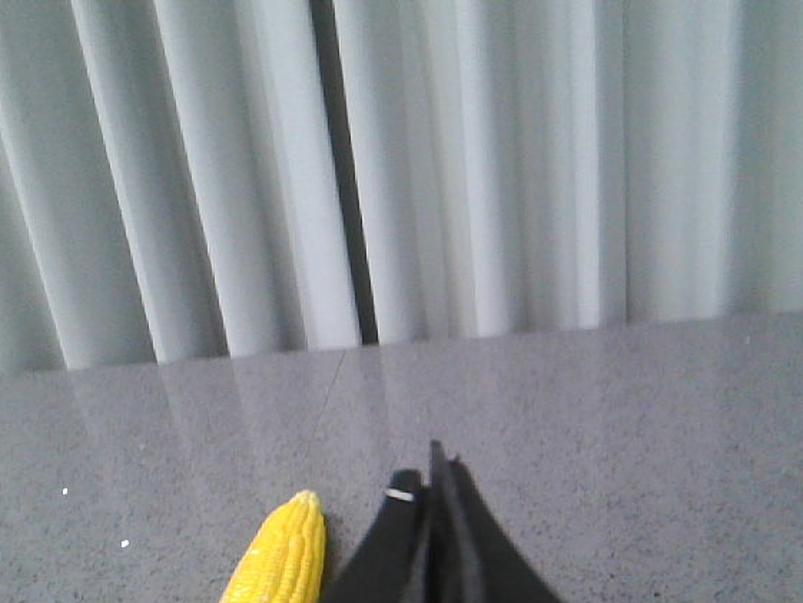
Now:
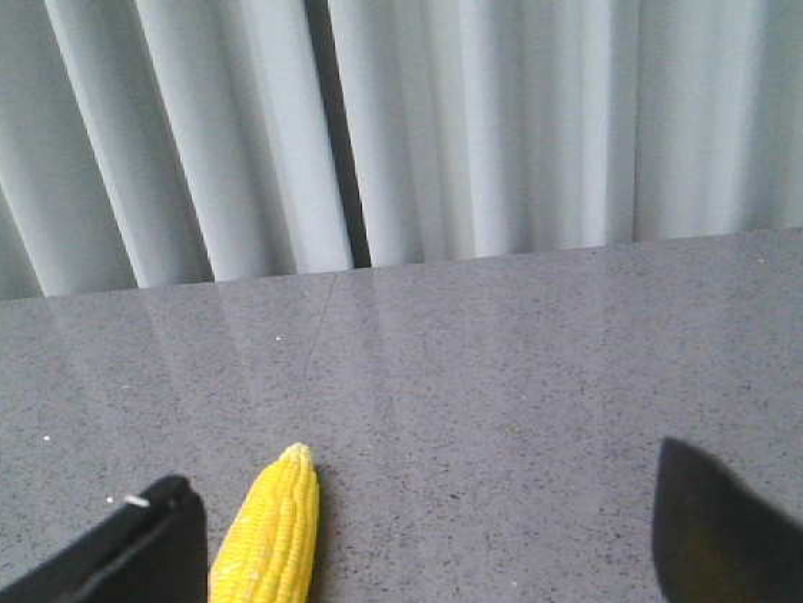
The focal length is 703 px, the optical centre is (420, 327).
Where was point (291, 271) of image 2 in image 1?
[302, 346]
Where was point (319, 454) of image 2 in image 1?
[326, 505]
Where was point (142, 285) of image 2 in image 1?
[161, 359]
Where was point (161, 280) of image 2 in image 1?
[178, 353]
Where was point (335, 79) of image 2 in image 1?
[350, 171]
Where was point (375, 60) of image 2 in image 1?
[387, 155]
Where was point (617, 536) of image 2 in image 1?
[611, 576]
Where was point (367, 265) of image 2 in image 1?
[374, 340]
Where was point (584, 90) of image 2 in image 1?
[576, 183]
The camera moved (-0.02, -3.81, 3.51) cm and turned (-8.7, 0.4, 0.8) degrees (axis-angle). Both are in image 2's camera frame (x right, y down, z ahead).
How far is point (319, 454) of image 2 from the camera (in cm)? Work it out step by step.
Match in image 1: (326, 505)
Lens distortion: small
Without the rotation = (326, 505) rotated by (8.7, -0.4, -0.8) degrees = (325, 396)
Shift in y = 396 - 454 = -58 px
Pixels from centre = 396 - 327 = 69 px
Depth = (focal length · move down - pixels from centre · move ahead) / shift = (703 · (-3.81) - 69 · 3.51) / (-58) = (-2678.43 - 242.19) / (-58) = -2920.62 / (-58) = 50.4 cm
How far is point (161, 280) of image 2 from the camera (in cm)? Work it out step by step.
Match in image 1: (178, 353)
Lens distortion: small
Without the rotation = (178, 353) rotated by (8.7, -0.4, -0.8) degrees = (171, 249)
Shift in y = 249 - 280 = -31 px
Pixels from centre = 249 - 327 = -78 px
Depth = (focal length · move down - pixels from centre · move ahead) / shift = (703 · (-3.81) - (-78) · 3.51) / (-31) = (-2678.43 - (-273.78)) / (-31) = -2404.65 / (-31) = 77.6 cm
